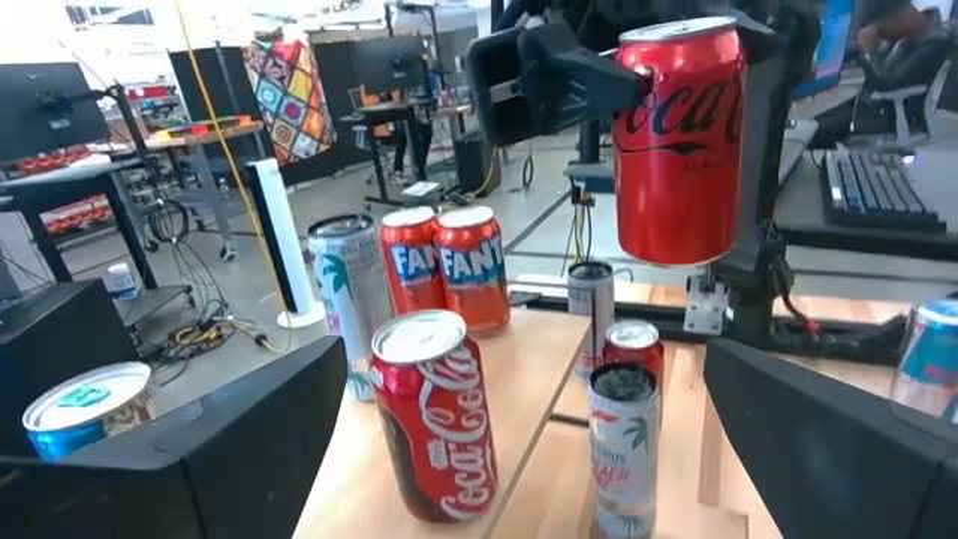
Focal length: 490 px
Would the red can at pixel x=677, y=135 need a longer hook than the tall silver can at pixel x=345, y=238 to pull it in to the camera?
no
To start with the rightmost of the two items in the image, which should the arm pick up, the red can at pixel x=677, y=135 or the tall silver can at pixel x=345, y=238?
the red can
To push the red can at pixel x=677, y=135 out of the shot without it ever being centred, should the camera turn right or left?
left
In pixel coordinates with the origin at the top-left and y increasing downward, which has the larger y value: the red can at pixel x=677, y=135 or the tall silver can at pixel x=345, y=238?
the tall silver can
